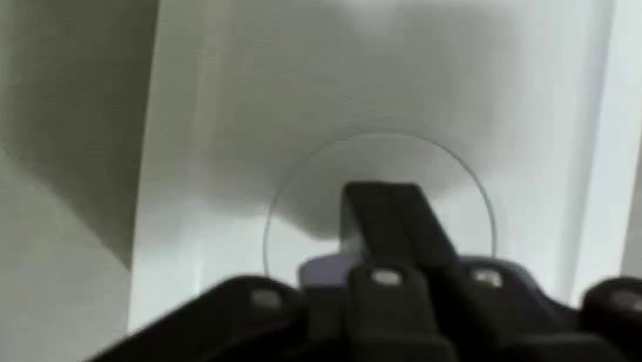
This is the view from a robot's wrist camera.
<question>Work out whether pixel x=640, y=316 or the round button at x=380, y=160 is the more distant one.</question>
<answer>Probably the round button at x=380, y=160.</answer>
